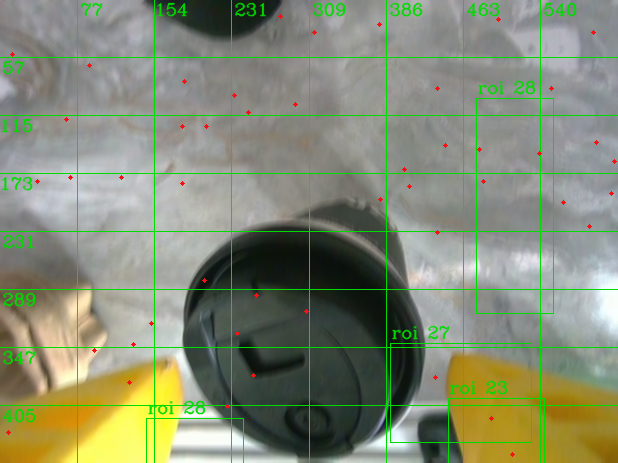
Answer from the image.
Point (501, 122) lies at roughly 19.8 cm from the camera.
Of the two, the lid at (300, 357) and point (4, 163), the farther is point (4, 163).
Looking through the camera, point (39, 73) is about 27.0 cm away.
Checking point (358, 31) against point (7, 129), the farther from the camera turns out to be point (7, 129).
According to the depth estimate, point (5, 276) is 26.1 cm from the camera.
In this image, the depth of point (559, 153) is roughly 19.4 cm.
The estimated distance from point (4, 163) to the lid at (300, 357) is 32.2 cm.
